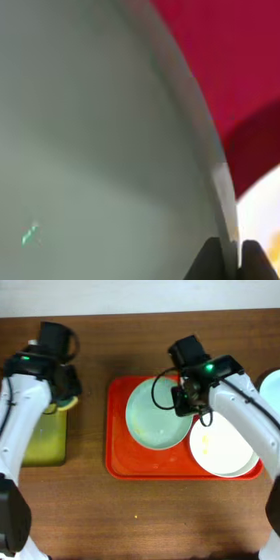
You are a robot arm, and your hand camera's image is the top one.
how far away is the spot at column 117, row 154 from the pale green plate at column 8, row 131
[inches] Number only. 1.3
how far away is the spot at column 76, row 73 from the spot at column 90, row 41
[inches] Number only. 0.3
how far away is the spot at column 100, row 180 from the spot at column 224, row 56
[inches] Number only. 4.1
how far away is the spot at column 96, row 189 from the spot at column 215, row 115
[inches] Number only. 4.0
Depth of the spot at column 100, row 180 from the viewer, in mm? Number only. 117
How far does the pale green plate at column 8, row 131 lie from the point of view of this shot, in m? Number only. 0.124
